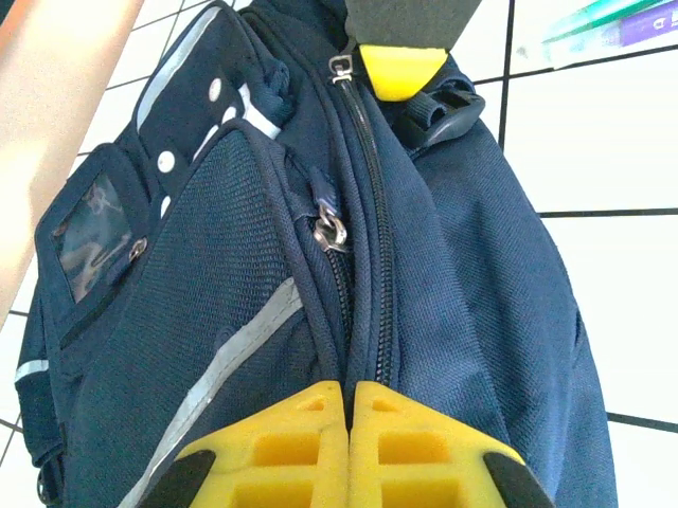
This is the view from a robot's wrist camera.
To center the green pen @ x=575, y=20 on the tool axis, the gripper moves 5.8 inches to the right and 3.5 inches up.
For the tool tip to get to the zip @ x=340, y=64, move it 0.0 inches to the left, 2.6 inches up and 5.2 inches forward.
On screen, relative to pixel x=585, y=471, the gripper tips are higher.
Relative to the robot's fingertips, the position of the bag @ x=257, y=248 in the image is higher.
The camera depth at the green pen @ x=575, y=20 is 10.3 inches.
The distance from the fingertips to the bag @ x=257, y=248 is 2.7 inches.
